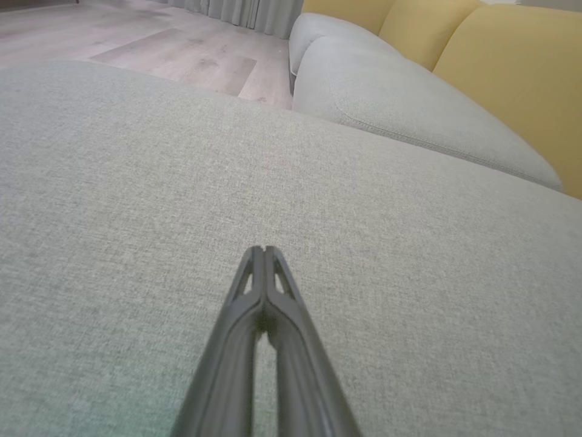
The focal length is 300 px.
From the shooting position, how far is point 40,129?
19.7cm

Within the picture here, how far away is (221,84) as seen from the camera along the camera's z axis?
5.043 ft

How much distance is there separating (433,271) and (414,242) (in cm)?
2.4

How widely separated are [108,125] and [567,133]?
0.983 metres

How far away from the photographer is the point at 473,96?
115.1 centimetres

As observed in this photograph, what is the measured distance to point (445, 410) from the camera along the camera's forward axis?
133 millimetres

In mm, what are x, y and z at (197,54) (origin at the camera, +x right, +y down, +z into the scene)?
(-586, -1025, 1838)

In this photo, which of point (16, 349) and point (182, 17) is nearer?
point (16, 349)

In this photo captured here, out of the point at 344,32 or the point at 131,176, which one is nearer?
the point at 131,176

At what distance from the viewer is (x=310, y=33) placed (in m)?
1.606

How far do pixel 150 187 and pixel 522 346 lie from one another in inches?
9.32

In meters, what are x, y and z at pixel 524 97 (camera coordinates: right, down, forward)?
(0.680, -0.354, 0.924)

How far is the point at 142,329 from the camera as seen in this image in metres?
0.117

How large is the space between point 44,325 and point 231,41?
2764 mm

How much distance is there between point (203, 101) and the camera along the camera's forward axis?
32.0 cm

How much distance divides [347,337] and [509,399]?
85mm

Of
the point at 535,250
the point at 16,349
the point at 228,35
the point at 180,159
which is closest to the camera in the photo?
the point at 16,349

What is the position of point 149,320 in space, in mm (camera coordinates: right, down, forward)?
(-61, 44, 121)

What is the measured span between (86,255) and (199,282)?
0.184ft

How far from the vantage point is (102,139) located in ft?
0.678

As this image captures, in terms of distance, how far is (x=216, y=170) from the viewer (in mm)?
212

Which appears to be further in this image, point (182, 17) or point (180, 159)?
point (182, 17)

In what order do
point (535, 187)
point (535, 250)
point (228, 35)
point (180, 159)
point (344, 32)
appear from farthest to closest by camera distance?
1. point (228, 35)
2. point (344, 32)
3. point (535, 187)
4. point (535, 250)
5. point (180, 159)
